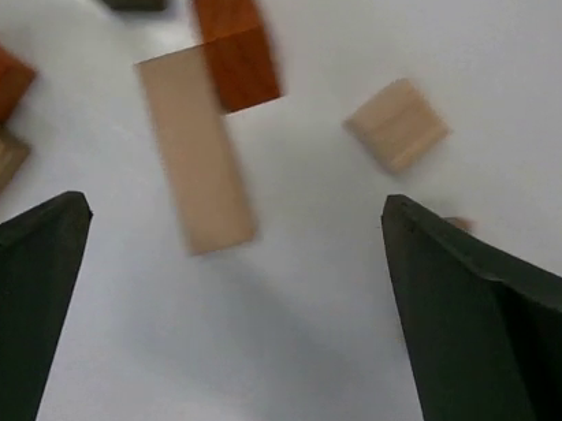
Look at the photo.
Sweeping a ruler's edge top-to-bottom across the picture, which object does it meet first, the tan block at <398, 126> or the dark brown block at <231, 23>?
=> The dark brown block
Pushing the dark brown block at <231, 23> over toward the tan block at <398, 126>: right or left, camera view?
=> Right
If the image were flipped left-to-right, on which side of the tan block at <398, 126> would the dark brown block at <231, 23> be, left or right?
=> Right
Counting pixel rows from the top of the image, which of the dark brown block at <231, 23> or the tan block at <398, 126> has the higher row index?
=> The tan block
